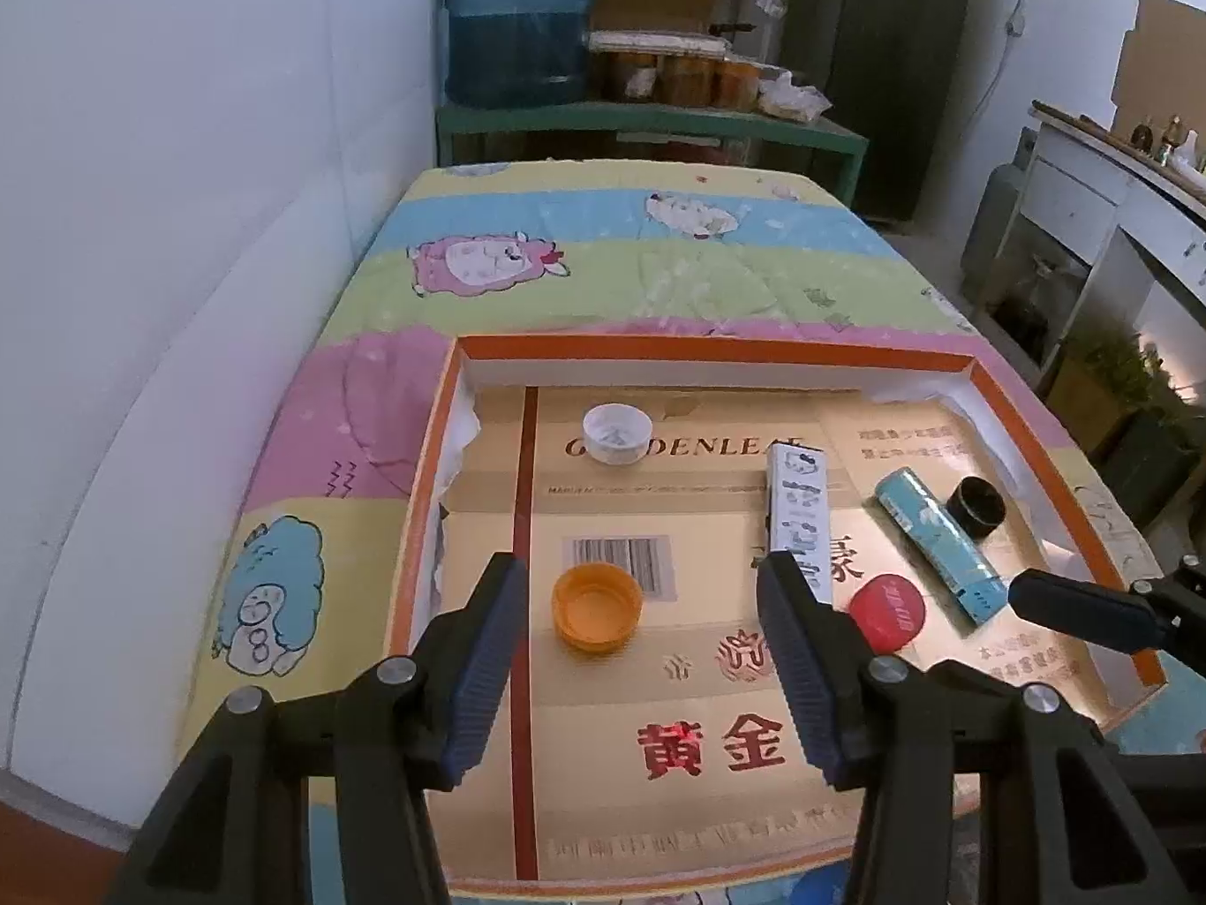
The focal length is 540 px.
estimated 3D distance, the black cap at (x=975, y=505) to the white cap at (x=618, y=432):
17.7 centimetres
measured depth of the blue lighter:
20.6 centimetres
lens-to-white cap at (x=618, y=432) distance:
23.9 centimetres
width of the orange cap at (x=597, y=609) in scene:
3.0 centimetres
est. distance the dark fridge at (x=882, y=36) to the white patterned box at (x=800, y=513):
207.6 centimetres
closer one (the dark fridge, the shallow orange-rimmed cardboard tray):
The shallow orange-rimmed cardboard tray
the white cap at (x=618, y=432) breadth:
3.1 centimetres
